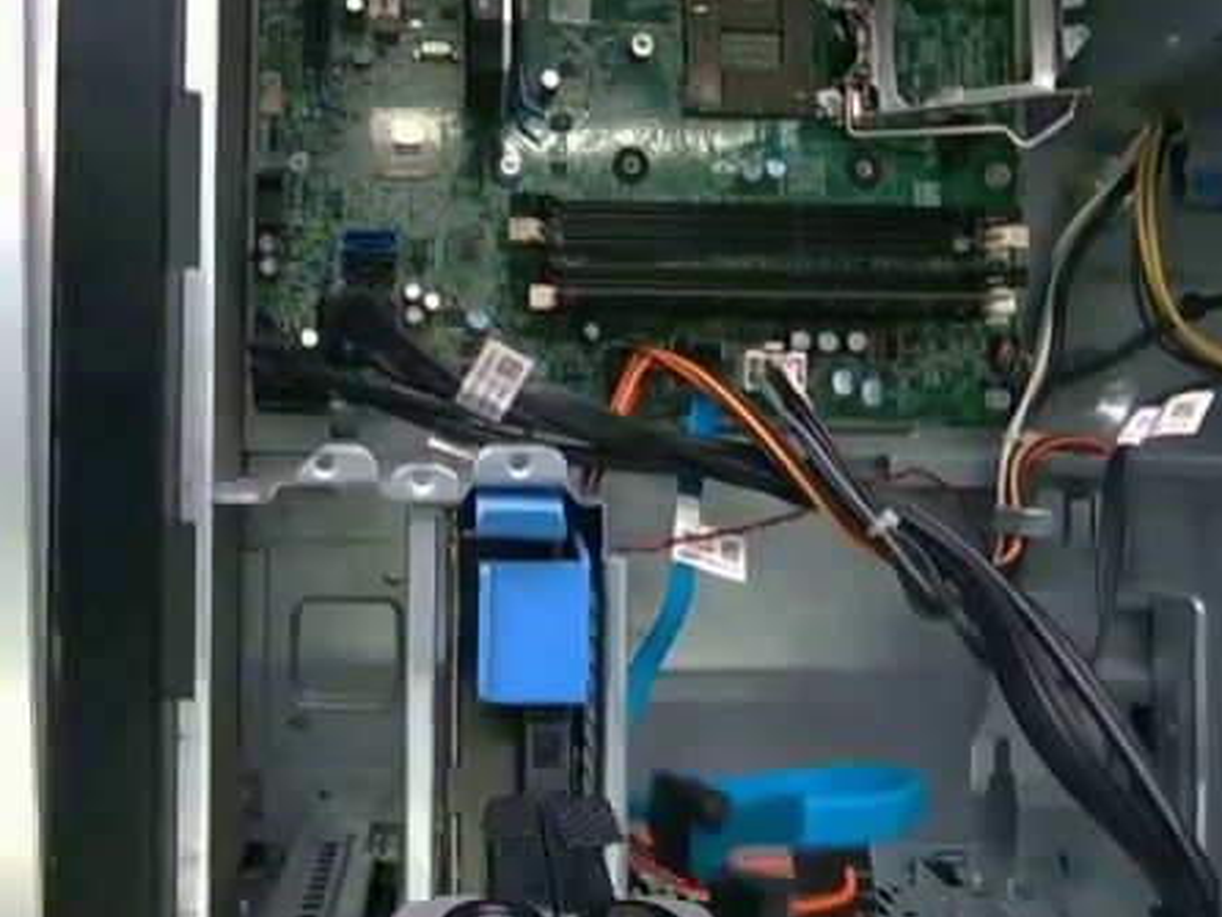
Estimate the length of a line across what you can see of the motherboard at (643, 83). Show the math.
Actual size ≈ 23.8 cm
Edge pixels: (257, 74), (1022, 92)
Apparent size = √((1022 − 257)² + (92 − 74)²) = 765 px
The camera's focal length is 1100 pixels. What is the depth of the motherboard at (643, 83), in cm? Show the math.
Distance from the camera = focal length × actual size ÷ apparent size = 1100 × 23.8 ÷ 765 = 34.2 cm
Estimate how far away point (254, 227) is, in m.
0.342
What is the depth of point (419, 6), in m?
0.352
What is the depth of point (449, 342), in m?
0.349
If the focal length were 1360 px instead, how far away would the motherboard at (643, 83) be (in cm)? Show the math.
Distance from the camera = focal length × actual size ÷ apparent size = 1360 × 23.8 ÷ 765 = 42.3 cm
